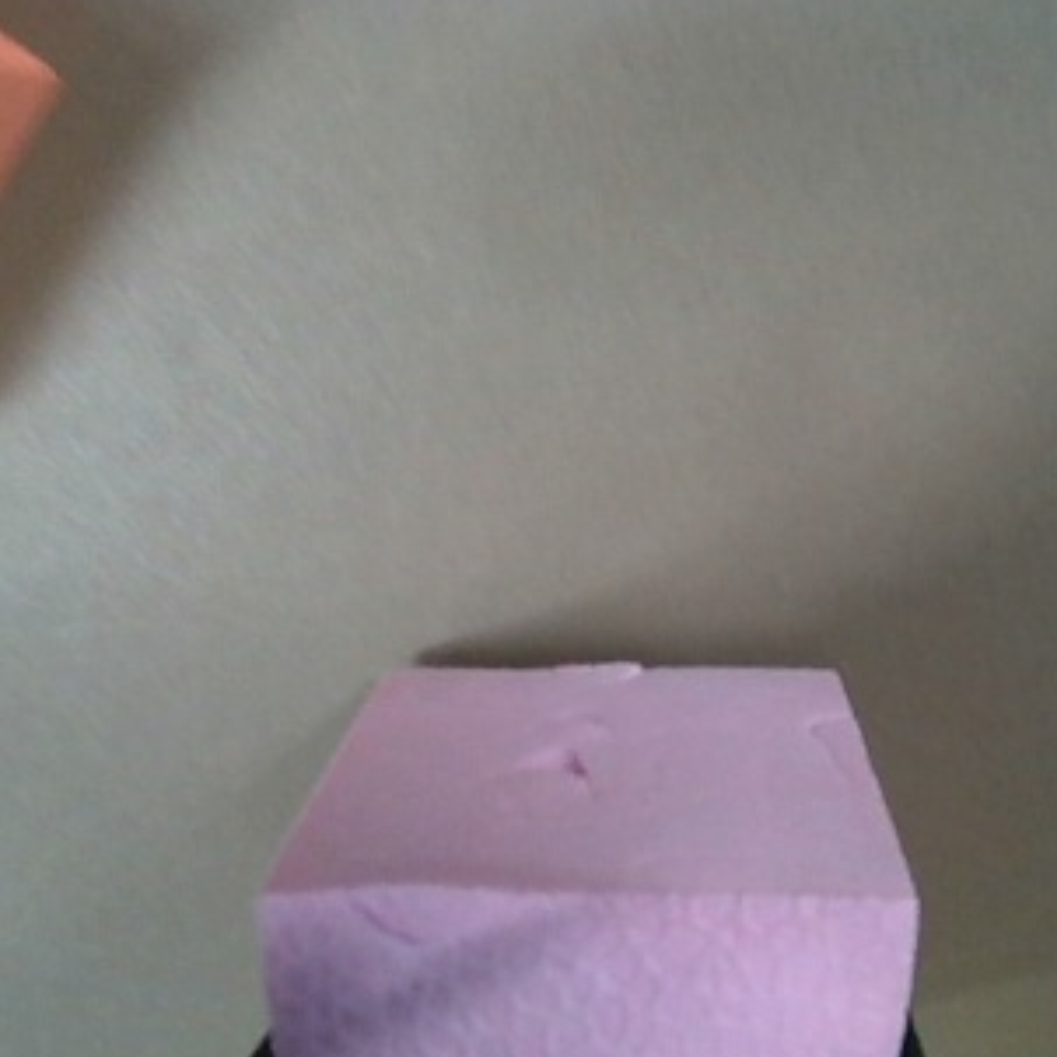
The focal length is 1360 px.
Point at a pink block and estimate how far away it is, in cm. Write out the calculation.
Position in the image: (589, 918)
Opposite edges: (274, 1034), (901, 1034)
Span in pixels = 901 - 274 = 627 px
True span ≈ 6.0 cm
Distance from the camera = focal length * true span / span in pixels = 1360 * 6.0 / 627 = 13.0 cm
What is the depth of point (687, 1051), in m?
0.130
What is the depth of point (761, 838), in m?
0.137
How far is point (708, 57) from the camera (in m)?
0.166
